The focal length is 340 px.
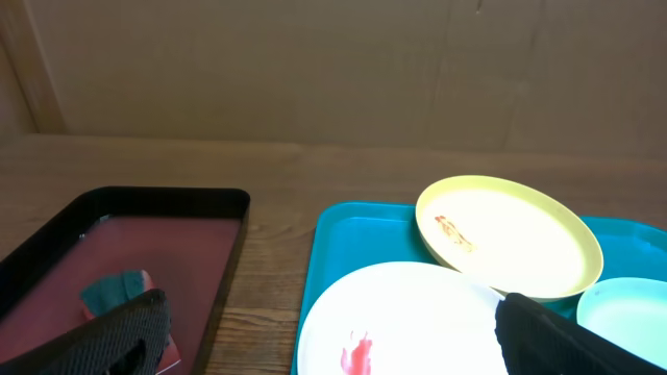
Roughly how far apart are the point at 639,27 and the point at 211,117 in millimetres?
714

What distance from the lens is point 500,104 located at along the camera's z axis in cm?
58.6

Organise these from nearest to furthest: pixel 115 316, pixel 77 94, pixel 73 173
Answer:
pixel 115 316, pixel 73 173, pixel 77 94

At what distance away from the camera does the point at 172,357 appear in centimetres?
24.7

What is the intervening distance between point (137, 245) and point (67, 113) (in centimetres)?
42.5

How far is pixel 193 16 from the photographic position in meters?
0.528

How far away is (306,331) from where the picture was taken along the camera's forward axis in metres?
0.250

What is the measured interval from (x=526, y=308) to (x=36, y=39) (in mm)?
760

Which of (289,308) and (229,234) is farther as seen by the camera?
(229,234)

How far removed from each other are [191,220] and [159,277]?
0.292ft

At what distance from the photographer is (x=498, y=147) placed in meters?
0.624

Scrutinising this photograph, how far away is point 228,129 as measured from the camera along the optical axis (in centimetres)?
61.7

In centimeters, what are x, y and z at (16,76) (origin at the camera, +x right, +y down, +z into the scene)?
(-55.0, -19.4, 57.9)

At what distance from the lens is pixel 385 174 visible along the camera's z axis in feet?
1.718

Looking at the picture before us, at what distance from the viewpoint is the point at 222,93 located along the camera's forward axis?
0.586 meters

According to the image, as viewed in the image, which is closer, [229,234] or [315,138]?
[229,234]

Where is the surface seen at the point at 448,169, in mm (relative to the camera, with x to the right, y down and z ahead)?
(185, -32, 549)
